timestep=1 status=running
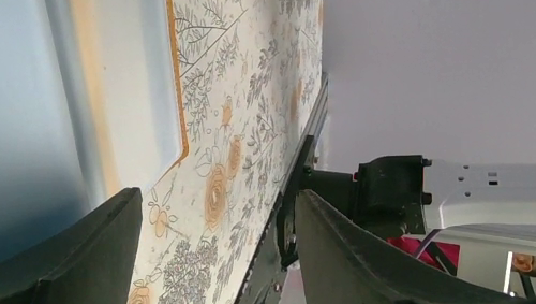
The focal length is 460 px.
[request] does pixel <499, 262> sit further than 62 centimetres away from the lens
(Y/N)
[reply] Y
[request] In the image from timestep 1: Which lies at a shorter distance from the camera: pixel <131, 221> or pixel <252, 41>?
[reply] pixel <131, 221>
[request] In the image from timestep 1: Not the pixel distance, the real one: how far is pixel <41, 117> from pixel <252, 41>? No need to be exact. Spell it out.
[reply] twenty-five centimetres
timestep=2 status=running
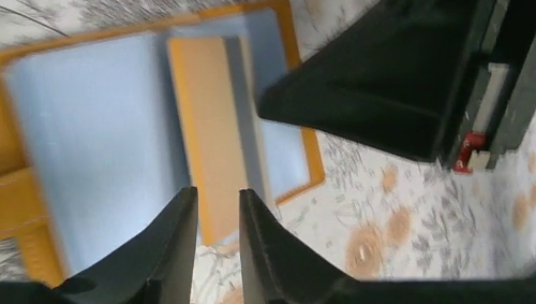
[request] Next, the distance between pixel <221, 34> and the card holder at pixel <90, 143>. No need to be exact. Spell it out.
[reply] eight centimetres
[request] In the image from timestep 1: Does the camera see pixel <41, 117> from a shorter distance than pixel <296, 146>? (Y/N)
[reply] Y
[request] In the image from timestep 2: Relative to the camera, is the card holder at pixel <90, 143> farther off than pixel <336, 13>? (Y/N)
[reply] N
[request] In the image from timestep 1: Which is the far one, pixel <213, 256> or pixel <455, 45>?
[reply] pixel <455, 45>
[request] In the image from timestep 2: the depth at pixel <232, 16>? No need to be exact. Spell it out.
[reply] twenty-two centimetres
